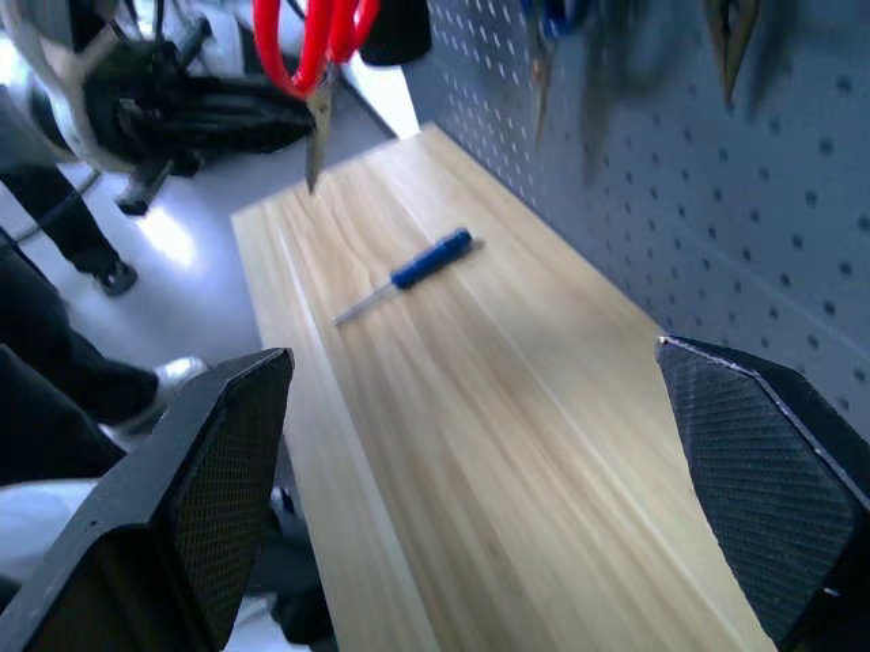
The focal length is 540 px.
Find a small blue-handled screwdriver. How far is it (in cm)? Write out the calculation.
Position in the image: (451, 247)
Opposite edges: (335, 319), (470, 236)
Size in pixels = √((470 − 335)² + (319 − 236)²) = 158 px
True size ≈ 14.9 cm
Depth = focal length × true size ÷ size in pixels = 540 × 14.9 ÷ 158 = 50.9 cm
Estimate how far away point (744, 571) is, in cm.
7.7
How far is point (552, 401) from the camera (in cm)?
37.4
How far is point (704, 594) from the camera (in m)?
0.27
